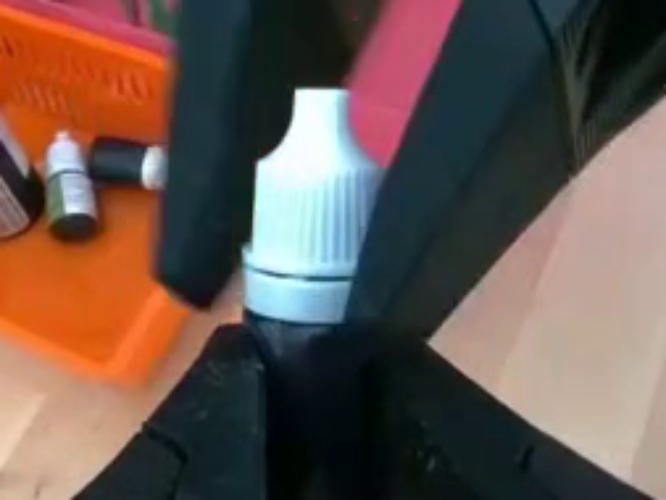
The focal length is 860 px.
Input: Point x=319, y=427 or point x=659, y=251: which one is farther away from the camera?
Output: Point x=659, y=251.
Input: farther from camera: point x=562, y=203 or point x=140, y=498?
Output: Point x=562, y=203.
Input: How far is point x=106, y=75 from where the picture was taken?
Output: 12.5 inches.
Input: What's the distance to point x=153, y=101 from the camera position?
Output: 12.4 inches.
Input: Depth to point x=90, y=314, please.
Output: 12.3 inches.
